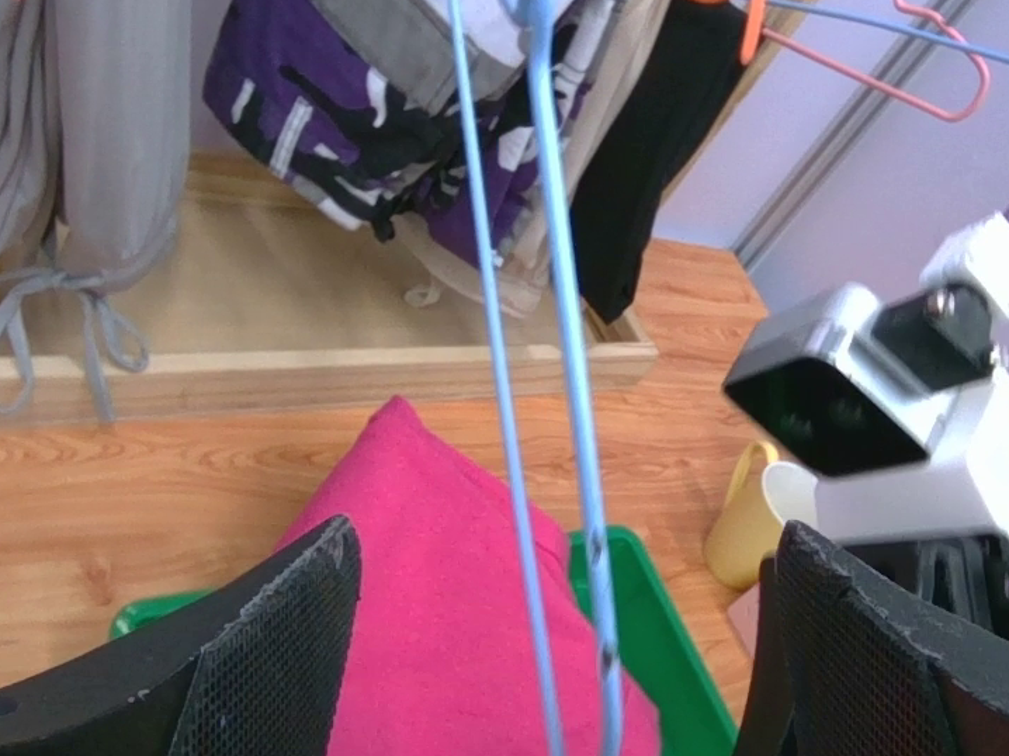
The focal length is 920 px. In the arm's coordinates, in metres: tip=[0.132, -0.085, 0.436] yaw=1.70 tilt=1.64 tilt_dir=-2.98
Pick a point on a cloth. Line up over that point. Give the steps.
Cloth: at (73, 51)
Going straight down, the gripper lands: below the image
Error right in the image ≈ -0.174 m
Error up in the image ≈ 0.307 m
Image right, in the arm's axes = (cos(yaw), sin(yaw)) = (cos(1.70), sin(1.70)) = (-0.129, 0.992)
Image up, in the arm's axes = (-sin(yaw), cos(yaw)) = (-0.992, -0.129)
Move = error right × image right + error up × image up = -0.174 × (-0.129, 0.992) + 0.307 × (-0.992, -0.129) = (-0.282, -0.212) m
Target = tip + move = (0.132, -0.085) + (-0.282, -0.212) = (-0.150, -0.297) m
Distance to move = √((-0.282)² + (-0.212)²) = 0.353 m
Lined up already (within 0.02 m)? 0.353 ≥ 0.02, so no
